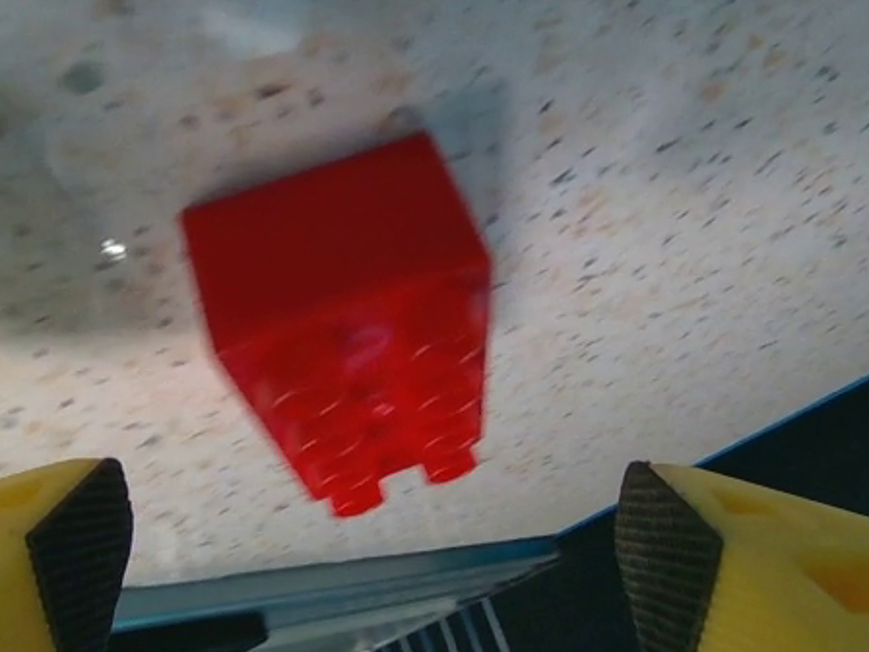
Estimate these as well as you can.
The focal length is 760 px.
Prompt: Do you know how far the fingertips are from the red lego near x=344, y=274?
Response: The red lego near x=344, y=274 is 0.031 meters away.

